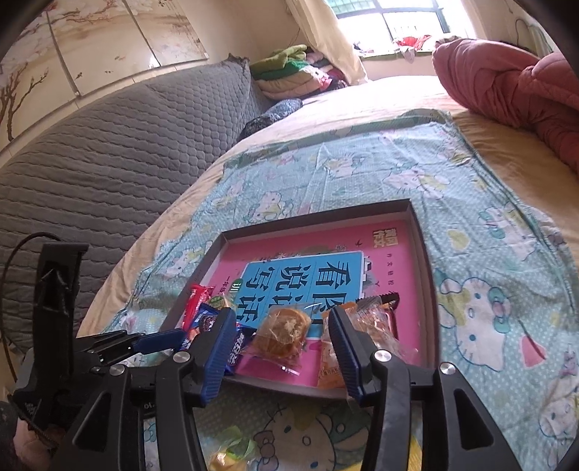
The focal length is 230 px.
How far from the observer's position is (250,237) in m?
0.371

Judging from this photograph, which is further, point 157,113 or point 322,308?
point 157,113

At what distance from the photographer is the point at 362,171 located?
0.413 metres

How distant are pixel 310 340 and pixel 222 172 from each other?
2.268 ft

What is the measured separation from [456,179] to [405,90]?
2.832 ft

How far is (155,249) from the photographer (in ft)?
1.674

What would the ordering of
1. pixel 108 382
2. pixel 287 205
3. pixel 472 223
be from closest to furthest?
pixel 108 382 → pixel 472 223 → pixel 287 205

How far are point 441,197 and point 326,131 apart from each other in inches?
16.95

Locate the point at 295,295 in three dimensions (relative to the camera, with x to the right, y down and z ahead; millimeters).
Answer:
(7, 68, 251)

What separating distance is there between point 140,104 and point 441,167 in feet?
3.491

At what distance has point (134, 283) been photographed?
0.431 metres

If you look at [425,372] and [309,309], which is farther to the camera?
[309,309]

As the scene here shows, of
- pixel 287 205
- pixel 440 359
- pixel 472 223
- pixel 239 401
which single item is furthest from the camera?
pixel 287 205

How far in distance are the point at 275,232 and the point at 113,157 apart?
2.281 feet

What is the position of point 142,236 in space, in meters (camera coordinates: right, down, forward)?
(-0.449, -0.005, 0.600)

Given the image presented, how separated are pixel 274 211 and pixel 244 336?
0.263 m

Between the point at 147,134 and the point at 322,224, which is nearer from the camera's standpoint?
the point at 322,224

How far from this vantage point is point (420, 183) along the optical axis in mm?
323

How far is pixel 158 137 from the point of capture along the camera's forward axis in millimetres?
768

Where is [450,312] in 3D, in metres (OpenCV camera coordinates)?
(0.149, 0.067, 0.163)

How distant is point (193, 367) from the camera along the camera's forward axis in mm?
68

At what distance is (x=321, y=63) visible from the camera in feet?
5.783

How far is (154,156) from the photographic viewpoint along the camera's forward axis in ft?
2.437
